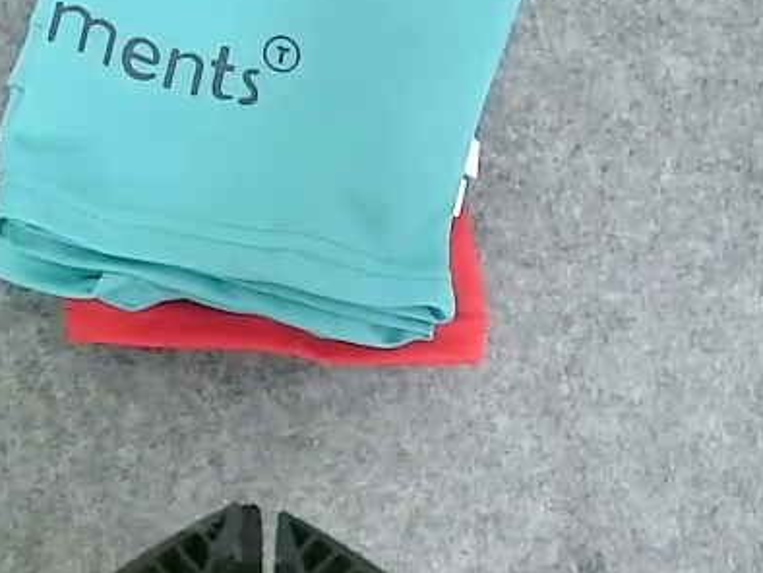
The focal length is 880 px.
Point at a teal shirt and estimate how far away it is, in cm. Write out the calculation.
Position in the image: (268, 99)
Edges: (4, 113), (478, 146)
Size in the image = √((478 - 4)² + (146 - 113)²) = 475 px
Physical size ≈ 14.8 cm
Distance from the camera = focal length · physical size / size in the image = 880 · 14.8 / 475 = 27.4 cm
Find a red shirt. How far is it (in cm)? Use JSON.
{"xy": [171, 326], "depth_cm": 27.3}
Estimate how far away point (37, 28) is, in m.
0.258
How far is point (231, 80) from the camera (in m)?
0.271
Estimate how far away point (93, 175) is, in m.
0.255
